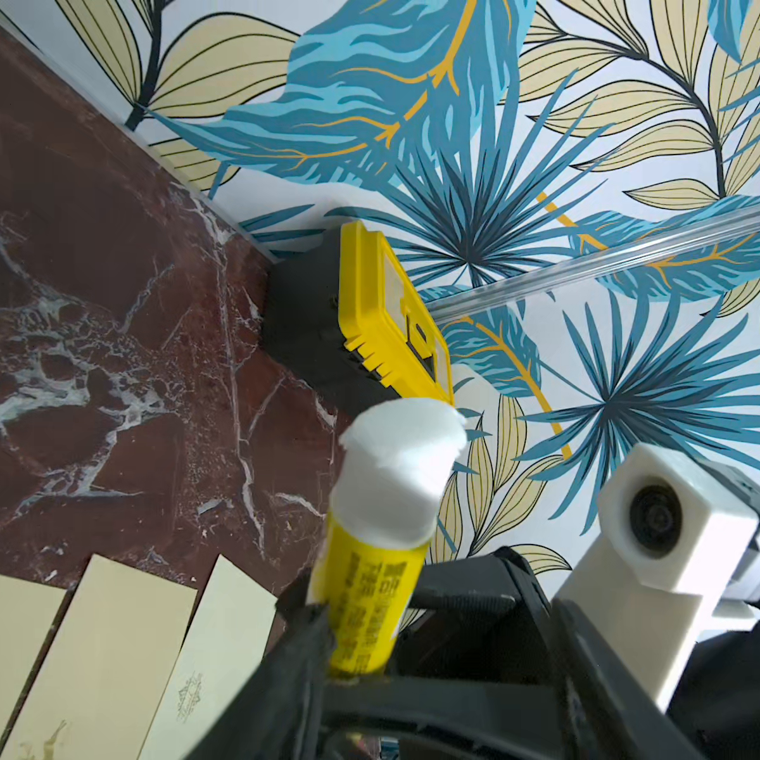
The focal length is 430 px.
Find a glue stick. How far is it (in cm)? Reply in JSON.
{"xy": [382, 508], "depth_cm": 8.7}
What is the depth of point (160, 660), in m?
0.361
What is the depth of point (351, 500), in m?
0.088
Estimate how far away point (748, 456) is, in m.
0.672
